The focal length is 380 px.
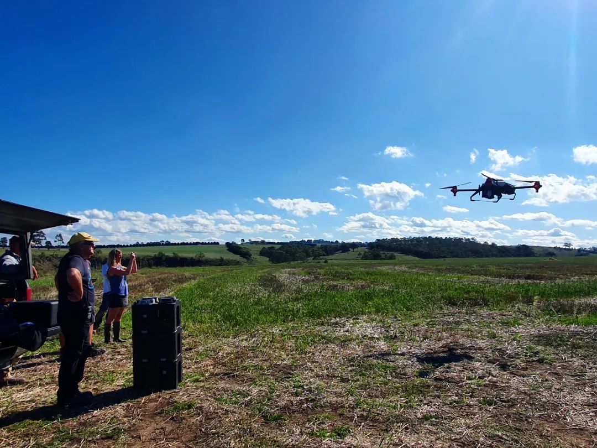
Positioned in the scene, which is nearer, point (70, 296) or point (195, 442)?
point (195, 442)

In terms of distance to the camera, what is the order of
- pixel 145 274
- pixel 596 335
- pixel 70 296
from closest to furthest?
pixel 70 296, pixel 596 335, pixel 145 274

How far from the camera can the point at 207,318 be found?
1115cm

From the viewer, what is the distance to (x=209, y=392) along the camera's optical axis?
5277mm

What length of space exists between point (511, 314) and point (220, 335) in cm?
846

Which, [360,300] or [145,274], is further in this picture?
[145,274]

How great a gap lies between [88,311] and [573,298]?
56.4 ft

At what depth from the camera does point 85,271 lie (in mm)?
5062

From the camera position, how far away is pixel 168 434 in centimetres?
411

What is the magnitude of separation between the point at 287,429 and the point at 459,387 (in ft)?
8.81

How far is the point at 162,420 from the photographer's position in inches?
175

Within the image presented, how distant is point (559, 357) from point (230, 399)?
5.83 m

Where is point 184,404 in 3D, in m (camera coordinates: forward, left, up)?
(4.83, 1.46, -2.32)

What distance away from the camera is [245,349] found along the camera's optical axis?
7.64m

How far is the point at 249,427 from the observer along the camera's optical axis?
4.23 m

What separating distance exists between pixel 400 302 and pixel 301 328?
5206 mm

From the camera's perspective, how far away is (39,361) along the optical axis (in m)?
6.83

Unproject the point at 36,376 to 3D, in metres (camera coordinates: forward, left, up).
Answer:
(6.00, 4.19, -2.43)

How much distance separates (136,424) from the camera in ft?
14.2

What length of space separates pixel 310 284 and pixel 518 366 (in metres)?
18.3

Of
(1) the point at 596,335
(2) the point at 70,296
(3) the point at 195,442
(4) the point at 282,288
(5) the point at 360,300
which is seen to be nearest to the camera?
(3) the point at 195,442

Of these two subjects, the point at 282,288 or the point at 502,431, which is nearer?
the point at 502,431

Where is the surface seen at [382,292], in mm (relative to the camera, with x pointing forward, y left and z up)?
(16797, -3748, -3055)
